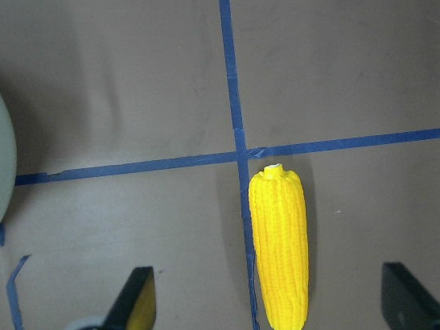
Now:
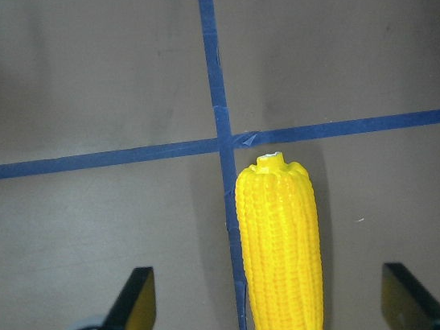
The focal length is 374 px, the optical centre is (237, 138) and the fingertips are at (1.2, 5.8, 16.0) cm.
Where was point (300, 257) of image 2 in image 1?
[292, 237]
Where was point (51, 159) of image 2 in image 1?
[117, 165]
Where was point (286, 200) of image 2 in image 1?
[284, 198]
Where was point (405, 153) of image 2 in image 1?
[370, 164]
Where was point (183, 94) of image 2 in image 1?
[212, 120]
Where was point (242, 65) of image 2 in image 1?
[255, 100]
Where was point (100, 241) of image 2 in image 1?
[151, 224]
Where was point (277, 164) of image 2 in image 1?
[278, 172]
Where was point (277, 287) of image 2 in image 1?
[276, 256]
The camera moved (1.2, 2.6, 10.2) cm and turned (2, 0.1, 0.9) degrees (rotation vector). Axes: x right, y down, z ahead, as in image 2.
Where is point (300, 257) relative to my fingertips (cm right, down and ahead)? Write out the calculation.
In image 1: (292, 237)
Lens distortion: small
Without the rotation = (292, 237) rotated by (-2, -0.1, -0.9) degrees = (294, 250)
Shift in y = 250 - 257 = -7 px, too small to triangulate
Depth by eye ~ 22.6 cm
Right of the camera = (x - centre x) * depth / focal length = (300 - 237) * 22.6 / 374 = 3.8 cm
Down from the camera = (y - centre y) * depth / focal length = (257 - 138) * 22.6 / 374 = 7.2 cm
From the fingertips = (right, down, depth) - fingertips = (3.8, 7.2, 22.6) - (1.2, 5.8, 16.0) = (2.6, 1.4, 6.6) cm
Between the fingers? no
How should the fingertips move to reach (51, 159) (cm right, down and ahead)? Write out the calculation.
In image 1: (117, 165)
Lens distortion: small
Without the rotation = (117, 165) rotated by (-2, -0.1, -0.9) degrees = (116, 180)
Shift in x = 116 - 51 = 65 px
Pixels from centre = 116 - 237 = -121 px
Depth = (focal length * move right - pixels from centre * move ahead) / shift = (374 * 1.2 - (-121) * 10.2) / 65 = (448.8 - (-1234.2)) / 65 = 1683 / 65 = 25.9 cm
Right of the camera = (x - centre x) * depth / focal length = (51 - 237) * 25.9 / 374 = -12.9 cm
Down from the camera = (y - centre y) * depth / focal length = (159 - 138) * 25.9 / 374 = 1.5 cm
From the fingertips = (right, down, depth) - fingertips = (-12.9, 1.5, 25.9) - (1.2, 5.8, 16.0) = (-14.1, -4.3, 9.9) cm
Between the fingers? no
